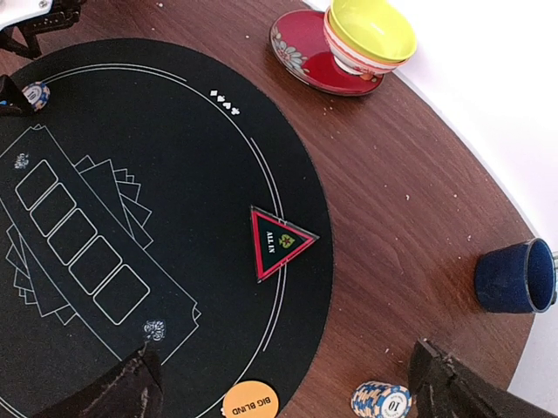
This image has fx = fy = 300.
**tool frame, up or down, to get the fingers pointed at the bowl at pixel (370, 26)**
up

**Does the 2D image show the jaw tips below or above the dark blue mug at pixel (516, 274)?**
below

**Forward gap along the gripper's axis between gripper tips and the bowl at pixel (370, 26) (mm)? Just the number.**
322

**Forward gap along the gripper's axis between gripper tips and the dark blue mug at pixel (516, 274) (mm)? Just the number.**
136

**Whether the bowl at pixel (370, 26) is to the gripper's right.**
yes

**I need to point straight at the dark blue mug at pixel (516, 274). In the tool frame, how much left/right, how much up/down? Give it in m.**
right 0.254 and down 0.081

